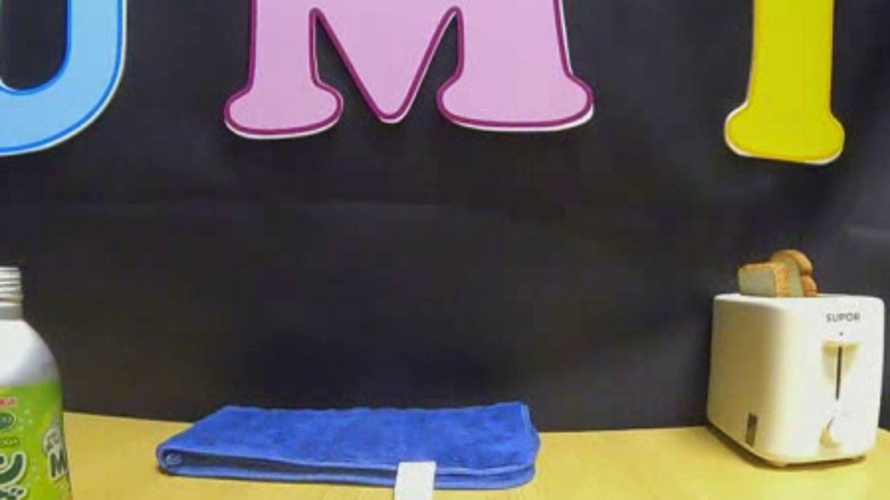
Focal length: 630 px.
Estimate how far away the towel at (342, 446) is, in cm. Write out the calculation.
Real span ≈ 36.6 cm
Edge pixels: (159, 446), (536, 446)
Apparent span = 536 - 159 = 377 px
Distance from the camera = focal length × real span / apparent span = 630 × 36.6 / 377 = 61.2 cm
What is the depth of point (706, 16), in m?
0.55
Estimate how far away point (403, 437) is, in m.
0.61
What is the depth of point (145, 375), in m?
0.79
